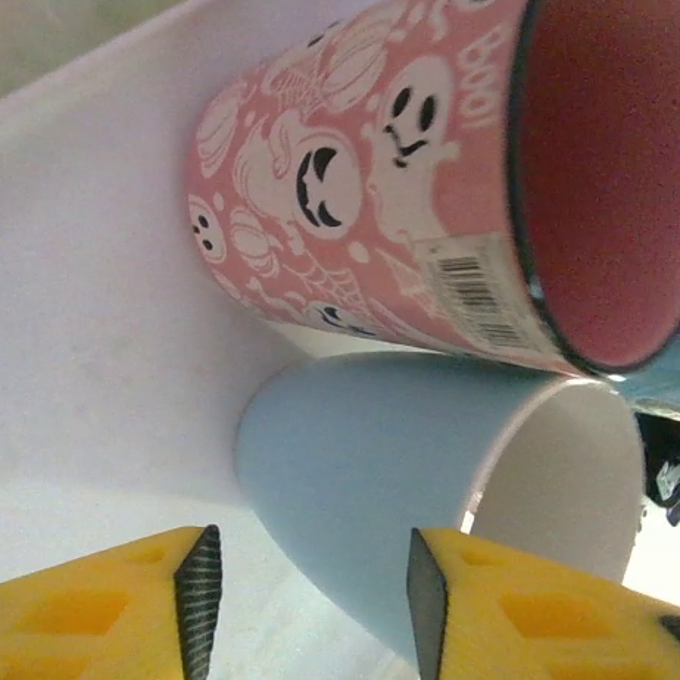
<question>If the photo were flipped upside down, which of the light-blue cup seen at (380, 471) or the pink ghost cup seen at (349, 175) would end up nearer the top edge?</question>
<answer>The light-blue cup</answer>
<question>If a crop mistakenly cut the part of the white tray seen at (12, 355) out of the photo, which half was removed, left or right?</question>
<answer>Left</answer>
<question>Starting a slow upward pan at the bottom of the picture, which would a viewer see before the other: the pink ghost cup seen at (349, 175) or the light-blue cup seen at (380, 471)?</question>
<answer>The light-blue cup</answer>
